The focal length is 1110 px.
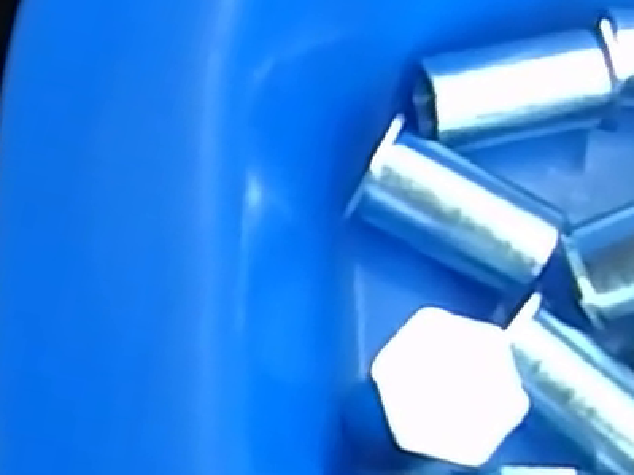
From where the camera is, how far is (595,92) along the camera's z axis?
0.321ft

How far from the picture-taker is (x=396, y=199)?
9.2 cm

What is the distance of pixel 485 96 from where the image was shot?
9.6cm

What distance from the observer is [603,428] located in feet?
0.284

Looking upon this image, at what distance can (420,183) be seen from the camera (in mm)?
91

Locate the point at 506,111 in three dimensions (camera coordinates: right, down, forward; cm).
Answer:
(1.6, -1.1, 9.7)

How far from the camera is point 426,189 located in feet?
0.298

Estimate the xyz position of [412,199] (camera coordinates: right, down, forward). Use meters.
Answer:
(0.008, -0.003, 0.091)

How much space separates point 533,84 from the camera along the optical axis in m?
0.097

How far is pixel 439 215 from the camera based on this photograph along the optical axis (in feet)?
0.299

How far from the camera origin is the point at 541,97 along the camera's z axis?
0.319 feet

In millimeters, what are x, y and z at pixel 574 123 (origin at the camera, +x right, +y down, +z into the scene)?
(23, -10, 99)
